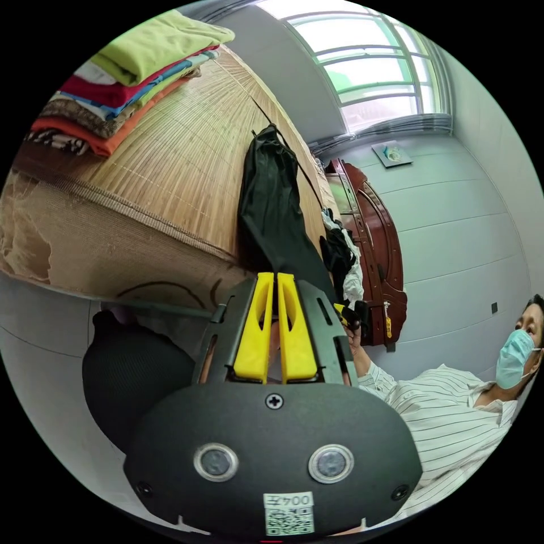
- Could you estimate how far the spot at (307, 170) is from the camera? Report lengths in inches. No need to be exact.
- Somewhere near 55 inches.
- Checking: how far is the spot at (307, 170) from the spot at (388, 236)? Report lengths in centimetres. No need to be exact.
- roughly 154 centimetres
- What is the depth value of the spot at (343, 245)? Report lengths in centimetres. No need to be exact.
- Maybe 138 centimetres.
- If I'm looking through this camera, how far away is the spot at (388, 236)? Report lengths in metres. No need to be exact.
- I'd estimate 1.97 metres.
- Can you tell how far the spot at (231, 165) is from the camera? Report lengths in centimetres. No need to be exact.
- Around 38 centimetres.
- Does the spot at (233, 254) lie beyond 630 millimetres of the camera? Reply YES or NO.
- NO
